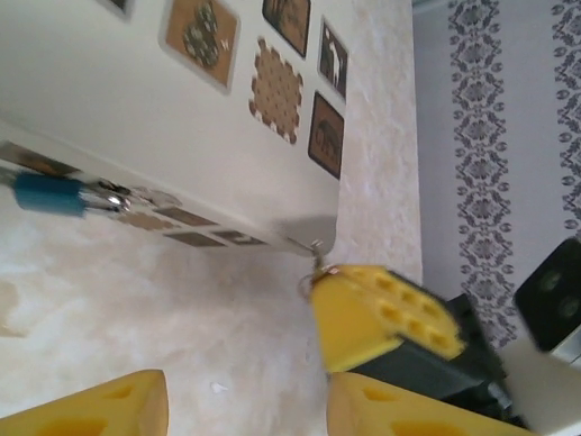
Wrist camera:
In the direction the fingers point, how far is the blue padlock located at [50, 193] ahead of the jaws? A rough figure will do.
10cm
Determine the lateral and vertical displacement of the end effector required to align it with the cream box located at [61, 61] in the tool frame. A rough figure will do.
left by 5cm and up by 6cm
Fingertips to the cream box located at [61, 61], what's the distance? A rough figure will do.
10cm
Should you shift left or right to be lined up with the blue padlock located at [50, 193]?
left
